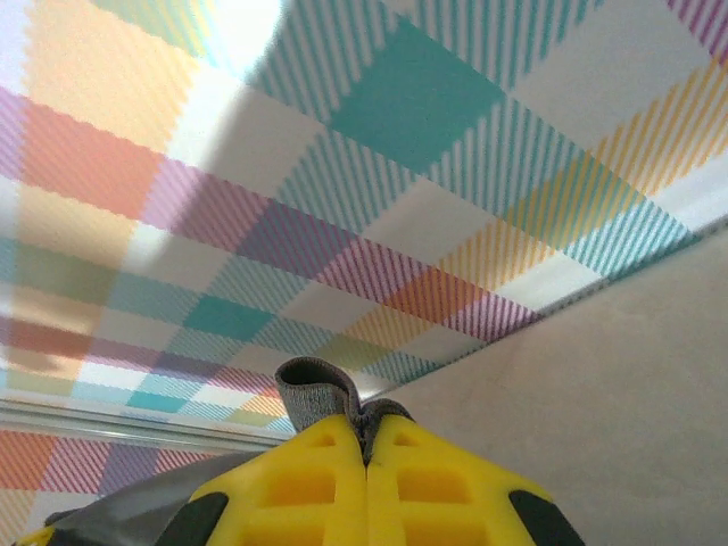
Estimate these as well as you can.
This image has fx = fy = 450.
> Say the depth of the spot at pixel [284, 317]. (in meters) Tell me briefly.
Looking through the camera, the spot at pixel [284, 317] is about 0.535m away.
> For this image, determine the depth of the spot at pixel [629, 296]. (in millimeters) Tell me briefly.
The z-distance from the camera to the spot at pixel [629, 296] is 445mm.
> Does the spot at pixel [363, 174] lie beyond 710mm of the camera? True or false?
false
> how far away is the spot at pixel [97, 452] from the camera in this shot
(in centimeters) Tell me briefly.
From the viewpoint of this photo, the spot at pixel [97, 452] is 80.2cm away.
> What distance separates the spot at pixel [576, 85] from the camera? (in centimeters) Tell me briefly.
Looking through the camera, the spot at pixel [576, 85] is about 29.1cm away.
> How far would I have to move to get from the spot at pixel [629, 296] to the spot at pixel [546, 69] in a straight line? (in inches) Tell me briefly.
The distance from the spot at pixel [629, 296] to the spot at pixel [546, 69] is 10.7in.
